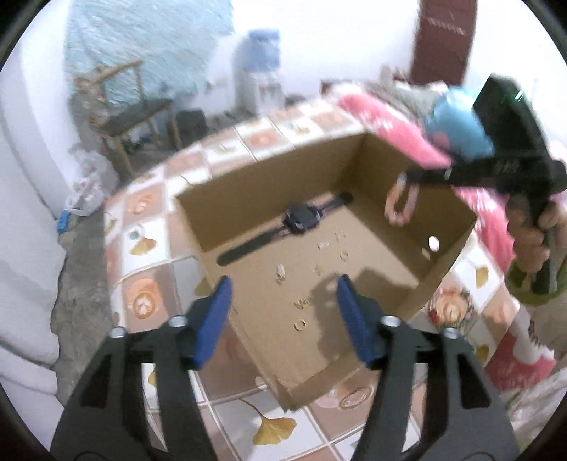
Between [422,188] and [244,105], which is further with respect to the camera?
[244,105]

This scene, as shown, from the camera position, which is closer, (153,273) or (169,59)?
(153,273)

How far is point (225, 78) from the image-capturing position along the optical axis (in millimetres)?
1439

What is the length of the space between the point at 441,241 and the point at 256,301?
0.284 m

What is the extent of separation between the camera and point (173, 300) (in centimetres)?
24.7

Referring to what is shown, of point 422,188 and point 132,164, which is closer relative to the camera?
point 422,188

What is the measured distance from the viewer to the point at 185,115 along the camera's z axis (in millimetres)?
1258

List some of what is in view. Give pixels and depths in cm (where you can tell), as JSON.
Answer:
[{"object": "open brown cardboard box", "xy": [447, 245], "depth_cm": 26.3}, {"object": "dark wristwatch", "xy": [301, 220], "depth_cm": 31.6}, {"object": "pink bead bracelet", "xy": [400, 206]}]

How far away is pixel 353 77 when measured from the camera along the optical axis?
1853 millimetres

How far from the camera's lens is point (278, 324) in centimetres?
23.7

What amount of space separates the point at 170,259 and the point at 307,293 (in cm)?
19.9

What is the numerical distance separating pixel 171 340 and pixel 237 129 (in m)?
0.566

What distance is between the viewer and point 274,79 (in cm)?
142.7

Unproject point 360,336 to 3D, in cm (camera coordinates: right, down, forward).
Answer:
(3.0, 4.4, 7.4)

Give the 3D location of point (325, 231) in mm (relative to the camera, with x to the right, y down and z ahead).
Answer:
(60, 8, 321)

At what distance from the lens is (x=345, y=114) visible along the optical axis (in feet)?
1.797

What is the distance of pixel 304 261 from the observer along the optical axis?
0.290m

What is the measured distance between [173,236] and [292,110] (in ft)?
1.584
